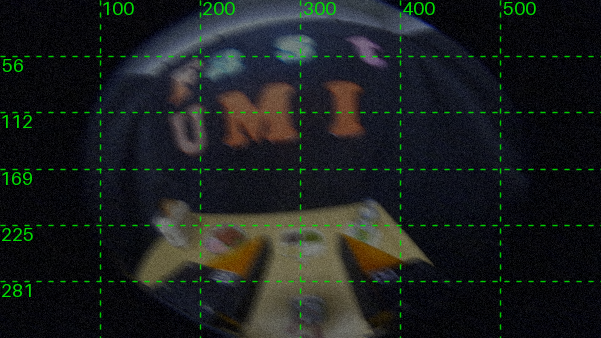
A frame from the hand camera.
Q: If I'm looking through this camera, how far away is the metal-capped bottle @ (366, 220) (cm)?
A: 42.4 cm
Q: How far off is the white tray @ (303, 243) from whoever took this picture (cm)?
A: 49.7 cm
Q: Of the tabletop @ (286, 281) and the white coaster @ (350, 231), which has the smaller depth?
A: The tabletop
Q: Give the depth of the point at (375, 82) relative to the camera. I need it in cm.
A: 52.6 cm
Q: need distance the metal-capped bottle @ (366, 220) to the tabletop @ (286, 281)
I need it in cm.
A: 32.2 cm
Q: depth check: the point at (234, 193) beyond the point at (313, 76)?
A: Yes
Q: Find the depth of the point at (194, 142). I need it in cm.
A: 66.9 cm
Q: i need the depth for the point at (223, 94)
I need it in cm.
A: 56.1 cm
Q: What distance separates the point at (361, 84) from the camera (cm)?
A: 53.7 cm
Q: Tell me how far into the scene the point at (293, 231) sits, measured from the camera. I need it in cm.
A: 57.2 cm
